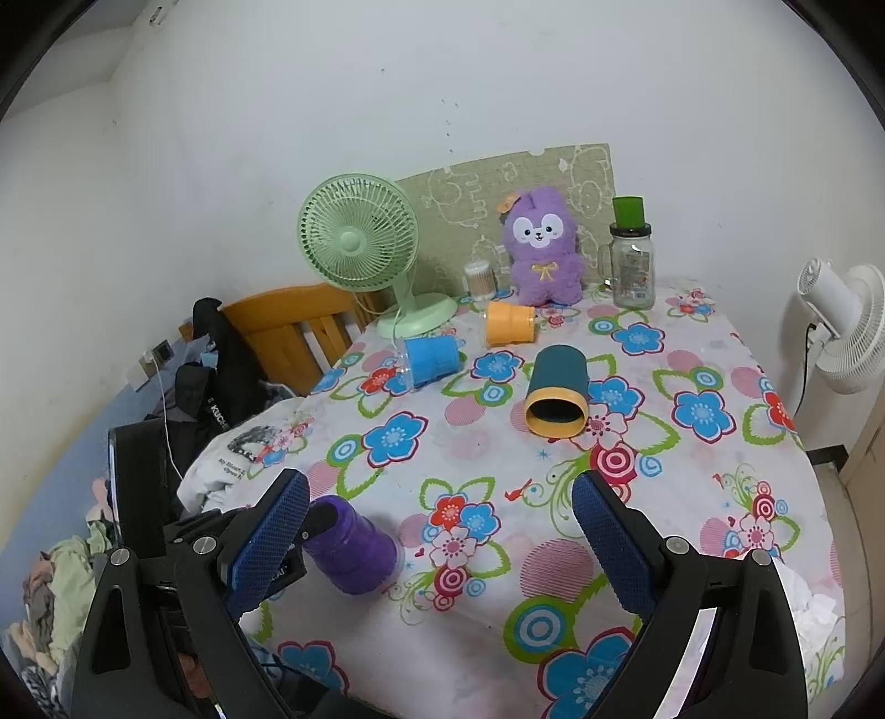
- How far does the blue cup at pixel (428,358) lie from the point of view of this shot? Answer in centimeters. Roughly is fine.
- 47 cm.
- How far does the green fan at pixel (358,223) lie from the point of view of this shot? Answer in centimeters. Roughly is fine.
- 50 cm.
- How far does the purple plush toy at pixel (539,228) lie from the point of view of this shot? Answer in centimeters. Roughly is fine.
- 55 cm.
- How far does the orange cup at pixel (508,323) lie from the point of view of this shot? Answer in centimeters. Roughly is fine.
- 49 cm.
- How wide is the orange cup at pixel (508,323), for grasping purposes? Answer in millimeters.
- 72 mm.
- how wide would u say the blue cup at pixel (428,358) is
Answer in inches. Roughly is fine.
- 3 in.
